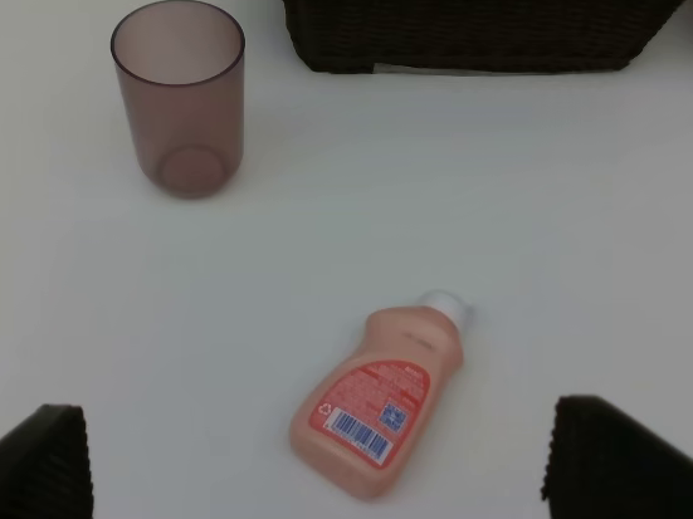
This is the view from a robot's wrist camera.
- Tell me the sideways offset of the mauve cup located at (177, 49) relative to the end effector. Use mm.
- Best guess: 69 millimeters to the left.
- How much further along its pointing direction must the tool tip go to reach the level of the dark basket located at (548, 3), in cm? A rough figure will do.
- It's 39 centimeters.
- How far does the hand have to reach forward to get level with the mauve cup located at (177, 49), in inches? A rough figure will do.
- Still 14 inches.
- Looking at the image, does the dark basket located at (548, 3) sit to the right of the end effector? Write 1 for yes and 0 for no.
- 1
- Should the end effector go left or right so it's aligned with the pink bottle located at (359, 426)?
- Easy: right.
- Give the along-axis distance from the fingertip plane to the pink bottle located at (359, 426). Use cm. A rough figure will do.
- 19 centimeters along the approach axis.
